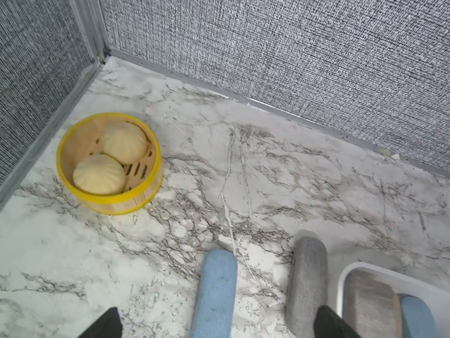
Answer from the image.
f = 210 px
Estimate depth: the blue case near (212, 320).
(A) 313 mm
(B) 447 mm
A
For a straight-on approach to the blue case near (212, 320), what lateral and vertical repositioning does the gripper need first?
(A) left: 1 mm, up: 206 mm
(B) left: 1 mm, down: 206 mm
B
